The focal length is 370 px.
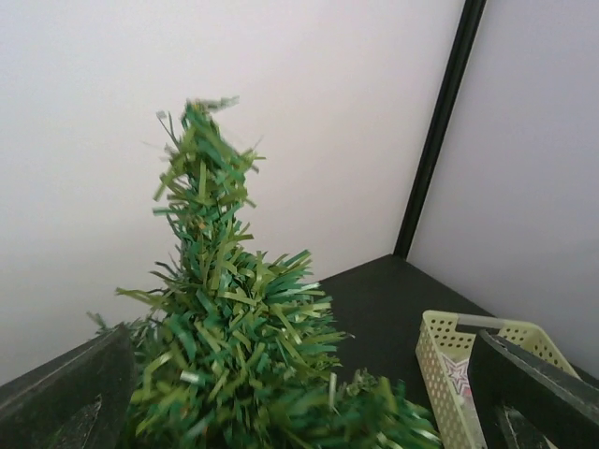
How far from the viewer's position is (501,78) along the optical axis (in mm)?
724

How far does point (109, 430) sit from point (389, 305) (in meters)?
0.732

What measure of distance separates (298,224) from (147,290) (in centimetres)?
29.2

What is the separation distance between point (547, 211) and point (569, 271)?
0.121 m

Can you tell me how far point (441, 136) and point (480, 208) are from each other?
185mm

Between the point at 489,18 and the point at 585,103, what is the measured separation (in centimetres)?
24.9

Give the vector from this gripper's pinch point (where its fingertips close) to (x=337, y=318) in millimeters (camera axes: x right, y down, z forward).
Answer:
(71, 144, 616)

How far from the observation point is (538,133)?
0.693 metres

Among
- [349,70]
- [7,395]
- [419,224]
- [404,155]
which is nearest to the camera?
[7,395]

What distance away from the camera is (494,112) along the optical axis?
0.746 m

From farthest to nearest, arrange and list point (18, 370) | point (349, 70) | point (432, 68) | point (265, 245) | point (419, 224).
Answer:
point (419, 224) > point (432, 68) > point (265, 245) > point (349, 70) > point (18, 370)

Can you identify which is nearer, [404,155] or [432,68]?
[432,68]

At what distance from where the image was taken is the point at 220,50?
0.466 meters

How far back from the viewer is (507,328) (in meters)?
0.627

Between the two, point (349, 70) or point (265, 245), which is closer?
point (349, 70)

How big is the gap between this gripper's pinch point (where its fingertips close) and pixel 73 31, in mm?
422

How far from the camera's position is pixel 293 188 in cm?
65.8

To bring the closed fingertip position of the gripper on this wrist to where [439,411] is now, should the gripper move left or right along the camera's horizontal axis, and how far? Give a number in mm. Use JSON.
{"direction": "right", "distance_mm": 198}

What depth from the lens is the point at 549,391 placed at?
0.064m

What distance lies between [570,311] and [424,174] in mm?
408

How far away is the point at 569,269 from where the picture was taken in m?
0.696

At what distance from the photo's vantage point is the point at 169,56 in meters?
0.432

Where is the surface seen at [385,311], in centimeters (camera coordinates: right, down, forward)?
(17.3, 17.2, 75.0)

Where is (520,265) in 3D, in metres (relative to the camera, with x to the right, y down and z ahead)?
(0.464, 0.080, 0.764)

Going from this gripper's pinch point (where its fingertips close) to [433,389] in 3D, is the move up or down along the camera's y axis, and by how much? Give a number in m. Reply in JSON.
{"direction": "down", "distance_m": 0.210}

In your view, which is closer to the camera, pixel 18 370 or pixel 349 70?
pixel 18 370

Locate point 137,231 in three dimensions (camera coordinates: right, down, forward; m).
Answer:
(-0.227, 0.006, 0.507)
